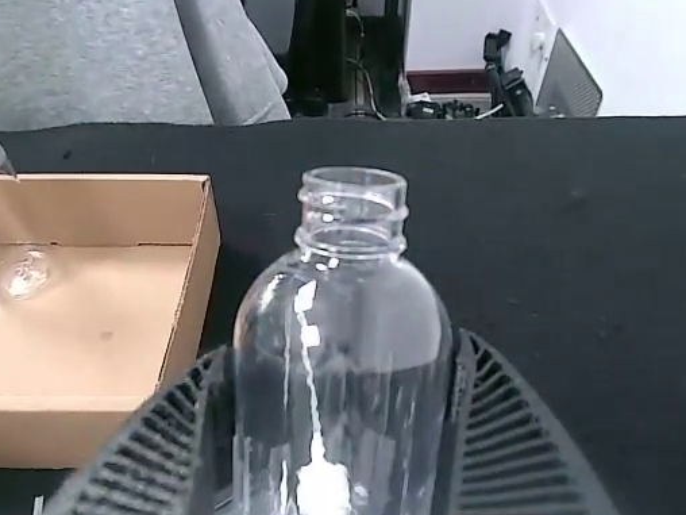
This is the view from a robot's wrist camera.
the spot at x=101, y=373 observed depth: 0.31m.
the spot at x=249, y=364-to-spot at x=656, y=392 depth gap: 0.17m.
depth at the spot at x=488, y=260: 0.36m.
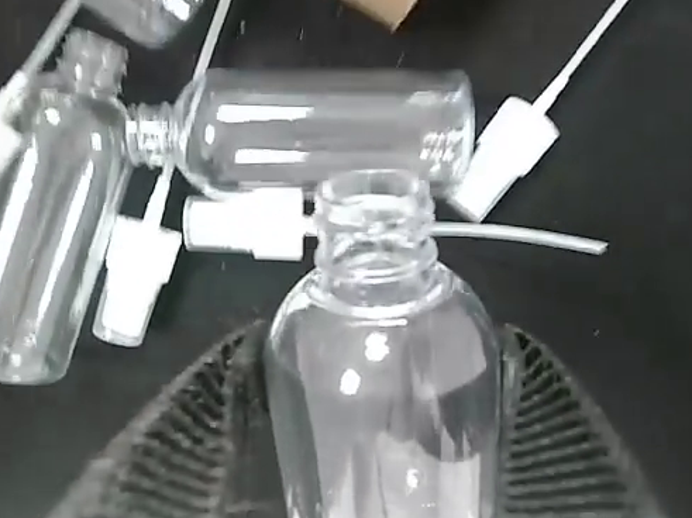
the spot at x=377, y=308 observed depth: 0.11m.
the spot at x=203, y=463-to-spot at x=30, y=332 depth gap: 0.12m.
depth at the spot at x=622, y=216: 0.25m.
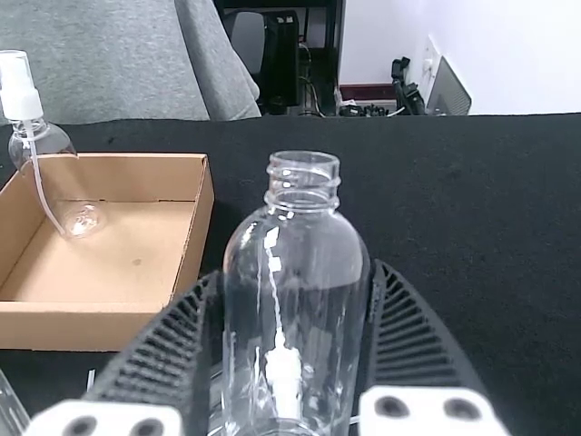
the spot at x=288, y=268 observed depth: 0.12m.
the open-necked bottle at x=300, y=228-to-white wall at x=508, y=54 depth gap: 0.80m.
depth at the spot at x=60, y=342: 0.26m.
